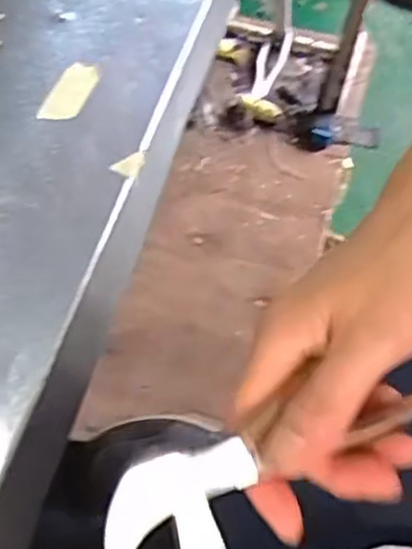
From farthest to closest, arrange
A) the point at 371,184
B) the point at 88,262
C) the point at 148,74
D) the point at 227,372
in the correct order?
the point at 371,184 → the point at 227,372 → the point at 148,74 → the point at 88,262

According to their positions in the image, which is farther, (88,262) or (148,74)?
(148,74)

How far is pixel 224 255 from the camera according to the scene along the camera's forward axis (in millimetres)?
1079

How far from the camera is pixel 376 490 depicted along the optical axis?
1.107ft

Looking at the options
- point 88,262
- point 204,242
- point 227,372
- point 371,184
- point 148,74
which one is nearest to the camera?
point 88,262

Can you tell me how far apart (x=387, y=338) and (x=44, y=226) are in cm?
17.0

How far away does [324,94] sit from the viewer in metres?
1.13

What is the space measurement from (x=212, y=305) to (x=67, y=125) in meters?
0.64

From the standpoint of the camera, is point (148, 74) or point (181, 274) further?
point (181, 274)

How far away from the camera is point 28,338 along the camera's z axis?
33.8 centimetres

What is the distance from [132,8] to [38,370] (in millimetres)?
237

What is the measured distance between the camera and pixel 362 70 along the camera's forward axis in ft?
4.20

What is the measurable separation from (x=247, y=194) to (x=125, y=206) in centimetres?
76.2

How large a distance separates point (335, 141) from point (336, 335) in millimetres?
888

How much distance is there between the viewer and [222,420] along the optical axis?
0.94 metres

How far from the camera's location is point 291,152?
1171 millimetres

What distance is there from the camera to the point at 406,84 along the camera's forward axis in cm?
139.3

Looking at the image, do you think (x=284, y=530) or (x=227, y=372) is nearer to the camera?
(x=284, y=530)

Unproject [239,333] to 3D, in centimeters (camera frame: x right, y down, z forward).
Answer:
(4.4, 7.6, 101.2)

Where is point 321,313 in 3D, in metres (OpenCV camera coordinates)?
(0.049, 0.016, 0.331)

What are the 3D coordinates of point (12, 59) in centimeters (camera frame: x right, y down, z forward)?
(-11.2, -12.5, 43.1)

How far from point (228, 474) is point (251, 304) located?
0.71m

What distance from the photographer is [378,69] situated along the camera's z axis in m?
1.47
